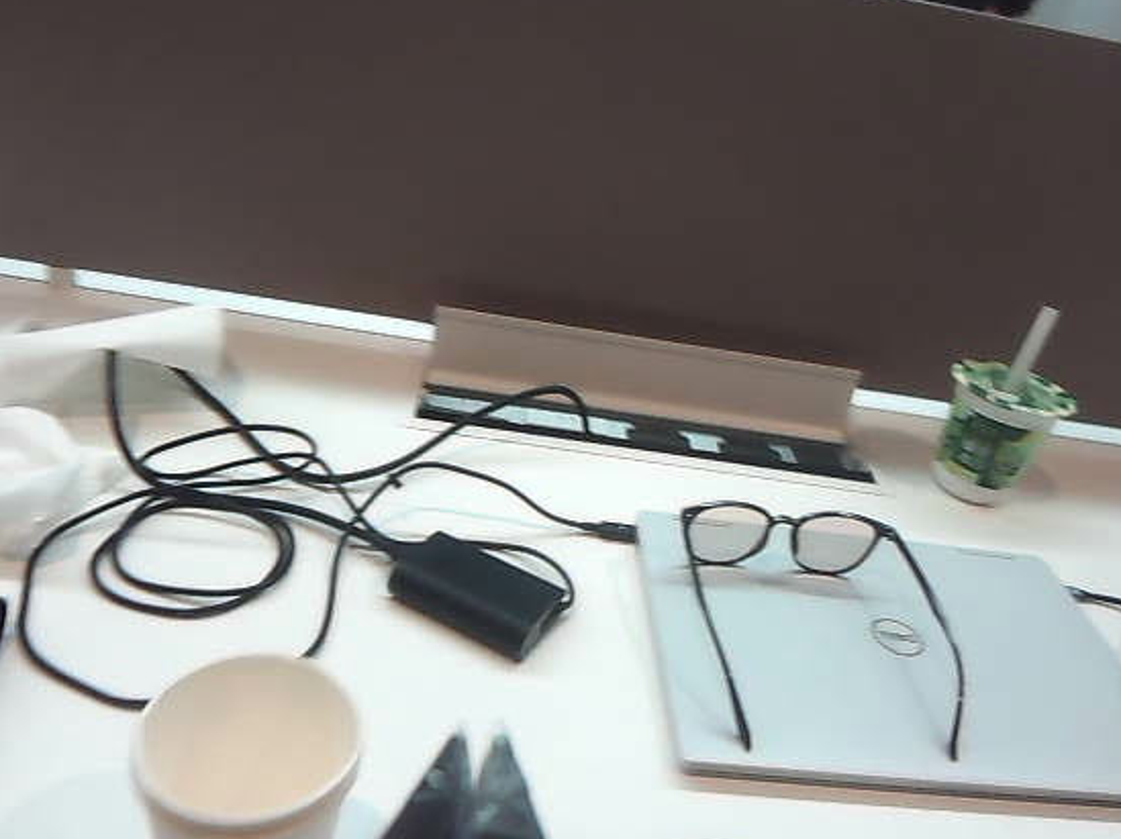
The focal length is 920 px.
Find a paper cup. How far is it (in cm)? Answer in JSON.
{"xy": [246, 766], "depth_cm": 34.6}
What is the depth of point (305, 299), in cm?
80.3
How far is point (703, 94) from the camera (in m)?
0.712
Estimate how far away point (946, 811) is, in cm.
46.5
